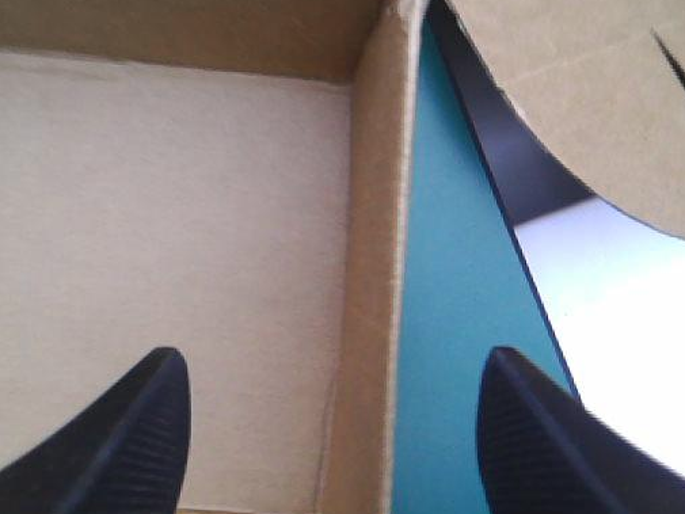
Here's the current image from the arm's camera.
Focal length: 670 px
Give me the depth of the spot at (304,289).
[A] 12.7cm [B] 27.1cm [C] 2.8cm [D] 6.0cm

B

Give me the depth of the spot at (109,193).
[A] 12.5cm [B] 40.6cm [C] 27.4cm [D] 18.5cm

C

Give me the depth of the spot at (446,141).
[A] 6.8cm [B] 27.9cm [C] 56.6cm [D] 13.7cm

B

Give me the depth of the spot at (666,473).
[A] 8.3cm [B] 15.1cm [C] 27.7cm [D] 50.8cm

A

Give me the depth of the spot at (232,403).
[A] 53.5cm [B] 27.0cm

B

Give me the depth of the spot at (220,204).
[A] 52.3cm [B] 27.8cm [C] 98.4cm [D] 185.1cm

B

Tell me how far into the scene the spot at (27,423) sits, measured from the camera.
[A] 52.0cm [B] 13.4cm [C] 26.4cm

C

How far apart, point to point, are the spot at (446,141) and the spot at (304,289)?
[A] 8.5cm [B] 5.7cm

A

